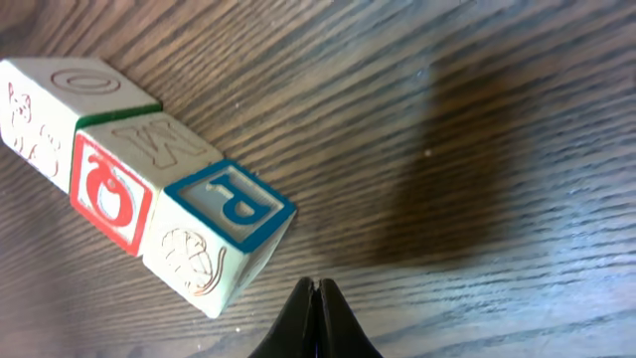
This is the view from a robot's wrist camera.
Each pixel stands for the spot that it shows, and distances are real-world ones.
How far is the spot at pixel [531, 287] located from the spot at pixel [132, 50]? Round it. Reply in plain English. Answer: The direct distance between the spot at pixel [531, 287] and the spot at pixel [132, 50] works out to 14 cm.
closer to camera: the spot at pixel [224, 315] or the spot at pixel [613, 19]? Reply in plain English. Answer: Comparing the spot at pixel [224, 315] and the spot at pixel [613, 19], the smaller distance from the camera belongs to the spot at pixel [613, 19].
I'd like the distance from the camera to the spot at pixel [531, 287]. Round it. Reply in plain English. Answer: Along the camera's viewing axis, the spot at pixel [531, 287] is 9 cm out.
